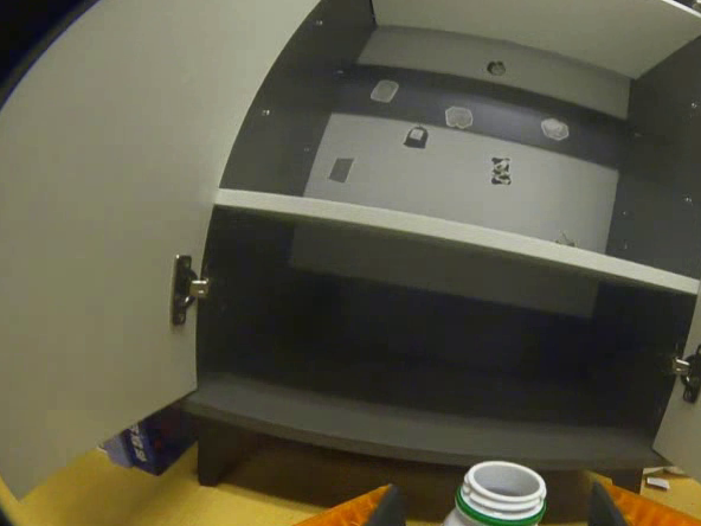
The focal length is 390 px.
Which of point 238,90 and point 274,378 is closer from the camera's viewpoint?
point 238,90

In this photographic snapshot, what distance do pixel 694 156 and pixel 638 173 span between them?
0.147 meters

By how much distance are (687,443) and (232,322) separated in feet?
1.571

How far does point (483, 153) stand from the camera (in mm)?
545

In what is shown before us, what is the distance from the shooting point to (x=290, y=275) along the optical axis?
1.834 feet

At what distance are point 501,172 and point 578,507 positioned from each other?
551mm

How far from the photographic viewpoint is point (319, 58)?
45.0 centimetres

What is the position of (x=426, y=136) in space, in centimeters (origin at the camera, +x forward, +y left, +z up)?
(56.0, -10.4, 22.6)

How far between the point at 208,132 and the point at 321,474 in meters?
0.405

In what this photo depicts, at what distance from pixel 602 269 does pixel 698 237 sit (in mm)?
158

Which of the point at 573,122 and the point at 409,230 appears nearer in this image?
the point at 409,230

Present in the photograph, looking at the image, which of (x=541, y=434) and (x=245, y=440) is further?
(x=245, y=440)

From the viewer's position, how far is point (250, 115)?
0.347 meters

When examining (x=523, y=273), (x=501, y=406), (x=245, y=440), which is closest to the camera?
(x=501, y=406)

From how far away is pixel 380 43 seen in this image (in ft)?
1.884

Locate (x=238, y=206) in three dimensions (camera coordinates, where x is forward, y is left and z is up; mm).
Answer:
(316, 100, 55)

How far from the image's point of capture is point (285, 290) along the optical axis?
560 millimetres

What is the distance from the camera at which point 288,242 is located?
54.7cm

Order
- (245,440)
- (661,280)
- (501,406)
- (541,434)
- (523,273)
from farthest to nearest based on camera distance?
(523,273), (245,440), (501,406), (541,434), (661,280)

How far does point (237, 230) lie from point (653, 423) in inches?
18.92

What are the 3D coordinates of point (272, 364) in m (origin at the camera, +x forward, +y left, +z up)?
(0.424, 0.097, -0.126)

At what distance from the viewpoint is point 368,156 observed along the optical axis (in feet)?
1.902

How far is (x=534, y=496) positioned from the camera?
112 mm
